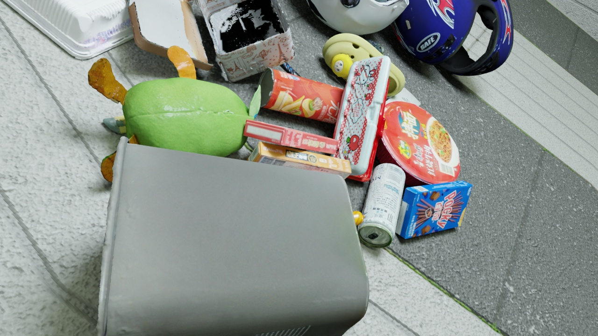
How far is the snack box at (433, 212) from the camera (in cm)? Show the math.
Opposite edges: (395, 232), (472, 185)
Real size ≈ 15.8 cm
Size in the image = √((472 − 395)² + (232 − 185)²) = 90 px
Focal length ≈ 430 px
Depth = focal length × real size / size in the image = 430 × 15.8 / 90 = 75.5 cm
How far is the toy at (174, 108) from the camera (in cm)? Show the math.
Opposite edges: (88, 81), (260, 107)
Real size ≈ 23.9 cm
Size in the image = √((260 − 88)² + (107 − 81)²) = 174 px
Depth = focal length × real size / size in the image = 430 × 23.9 / 174 = 59.1 cm
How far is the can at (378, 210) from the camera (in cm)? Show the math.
Opposite edges: (393, 164), (371, 247)
Real size ≈ 14.3 cm
Size in the image = √((393 − 371)² + (247 − 164)²) = 86 px
Depth = focal length × real size / size in the image = 430 × 14.3 / 86 = 71.5 cm
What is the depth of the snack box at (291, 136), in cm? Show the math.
Opposite edges: (244, 127), (338, 148)
Real size ≈ 14.7 cm
Size in the image = √((338 − 244)² + (148 − 127)²) = 96 px
Depth = focal length × real size / size in the image = 430 × 14.7 / 96 = 65.8 cm
